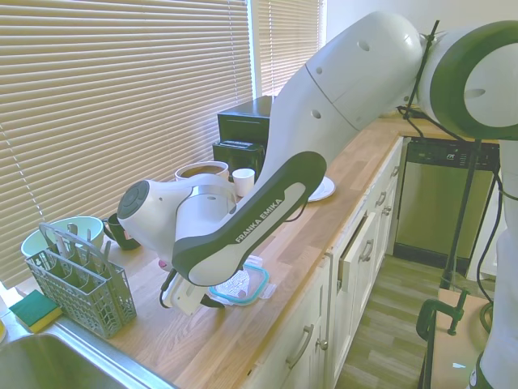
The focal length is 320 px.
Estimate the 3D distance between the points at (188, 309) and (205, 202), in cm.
25.0
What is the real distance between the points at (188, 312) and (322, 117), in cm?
44.1
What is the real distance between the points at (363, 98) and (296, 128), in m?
0.078
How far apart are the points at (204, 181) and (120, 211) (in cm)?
13.4
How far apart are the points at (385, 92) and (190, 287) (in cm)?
46.4
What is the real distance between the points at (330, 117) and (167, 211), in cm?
27.9
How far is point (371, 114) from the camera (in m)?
0.367
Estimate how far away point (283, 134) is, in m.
0.378
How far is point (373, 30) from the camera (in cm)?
33.3
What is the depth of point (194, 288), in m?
0.607
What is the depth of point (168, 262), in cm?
55.2
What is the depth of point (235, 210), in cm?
40.5
